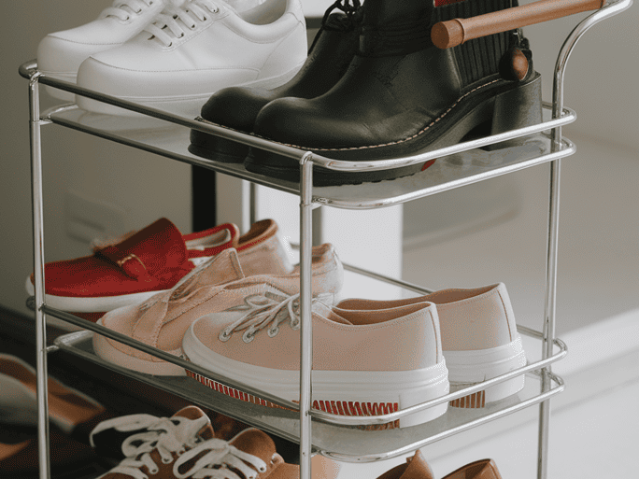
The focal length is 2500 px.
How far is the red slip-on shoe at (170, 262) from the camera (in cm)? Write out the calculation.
Edges: (45, 291), (281, 236)
Real span across the view ≈ 25.5 cm
Span in the image = √((281 - 45)² + (291 - 236)²) = 242 px
Depth = focal length × real span / span in the image = 2500 × 25.5 / 242 = 263.4 cm
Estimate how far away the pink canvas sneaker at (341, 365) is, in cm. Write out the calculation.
Edges: (183, 340), (447, 370)
Real span across the view ≈ 25.2 cm
Span in the image = √((447 - 183)² + (370 - 340)²) = 266 px
Depth = focal length × real span / span in the image = 2500 × 25.2 / 266 = 236.8 cm
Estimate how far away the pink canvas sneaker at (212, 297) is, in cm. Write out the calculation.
Edges: (110, 361), (333, 246)
Real span across the view ≈ 25.6 cm
Span in the image = √((333 - 110)² + (361 - 246)²) = 251 px
Depth = focal length × real span / span in the image = 2500 × 25.6 / 251 = 255.0 cm
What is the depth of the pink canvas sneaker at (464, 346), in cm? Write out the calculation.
Edges: (338, 309), (507, 292)
Real span across the view ≈ 16.6 cm
Span in the image = √((507 - 338)² + (309 - 292)²) = 170 px
Depth = focal length × real span / span in the image = 2500 × 16.6 / 170 = 244.1 cm
